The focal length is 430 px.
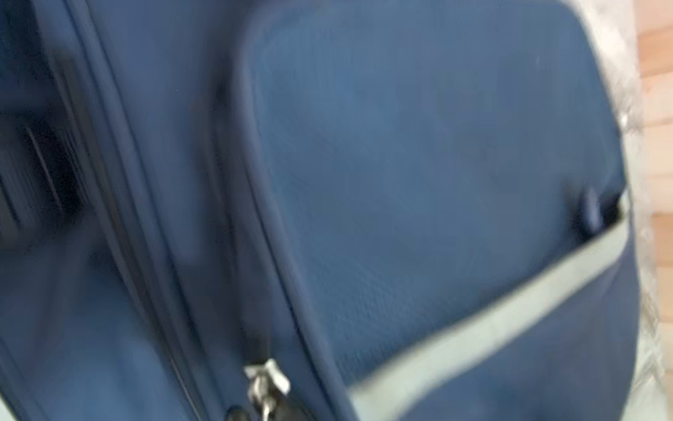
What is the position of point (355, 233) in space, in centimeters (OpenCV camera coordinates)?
(0.4, 0.5, 11.2)

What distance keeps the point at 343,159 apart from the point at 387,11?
0.049m

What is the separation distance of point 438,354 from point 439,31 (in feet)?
0.310

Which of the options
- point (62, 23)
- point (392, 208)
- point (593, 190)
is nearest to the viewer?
point (62, 23)

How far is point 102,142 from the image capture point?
3.40 inches

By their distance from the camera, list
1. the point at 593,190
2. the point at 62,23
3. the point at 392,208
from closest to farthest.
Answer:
the point at 62,23
the point at 392,208
the point at 593,190

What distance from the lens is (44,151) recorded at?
0.112 m

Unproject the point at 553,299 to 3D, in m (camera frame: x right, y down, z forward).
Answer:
(0.069, 0.027, 0.161)

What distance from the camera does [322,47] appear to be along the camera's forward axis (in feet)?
0.363

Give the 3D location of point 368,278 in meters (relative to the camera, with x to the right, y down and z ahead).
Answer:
(0.007, 0.016, 0.113)

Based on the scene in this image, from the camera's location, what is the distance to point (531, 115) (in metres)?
0.185

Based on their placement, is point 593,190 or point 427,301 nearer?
point 427,301

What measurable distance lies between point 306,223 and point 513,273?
0.274ft

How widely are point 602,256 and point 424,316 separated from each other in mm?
107

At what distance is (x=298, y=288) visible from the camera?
0.311 feet

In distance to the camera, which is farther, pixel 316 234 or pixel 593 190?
pixel 593 190

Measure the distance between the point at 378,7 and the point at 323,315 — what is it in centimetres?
8.4

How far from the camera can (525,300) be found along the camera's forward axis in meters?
0.152

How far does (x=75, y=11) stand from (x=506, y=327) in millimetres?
141

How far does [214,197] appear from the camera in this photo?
9.6 centimetres

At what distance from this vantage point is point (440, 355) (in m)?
0.122

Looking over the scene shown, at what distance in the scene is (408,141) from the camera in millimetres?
131

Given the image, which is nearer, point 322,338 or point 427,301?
point 322,338
